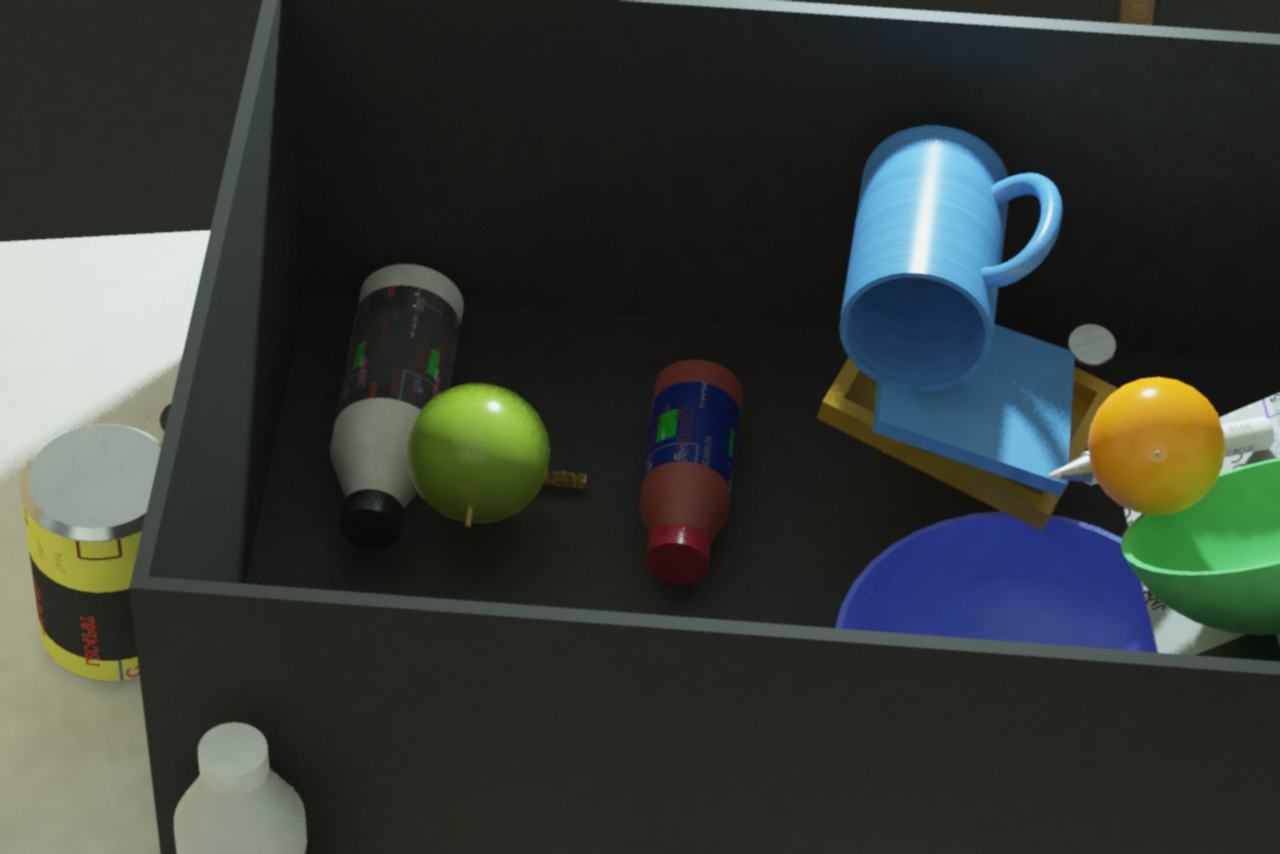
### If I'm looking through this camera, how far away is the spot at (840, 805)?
2.13 meters

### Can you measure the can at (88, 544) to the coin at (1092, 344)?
0.50 meters

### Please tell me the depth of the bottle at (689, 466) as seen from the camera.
2.35 meters

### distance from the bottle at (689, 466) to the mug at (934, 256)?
0.18 meters

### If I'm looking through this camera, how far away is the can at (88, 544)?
2.24 meters

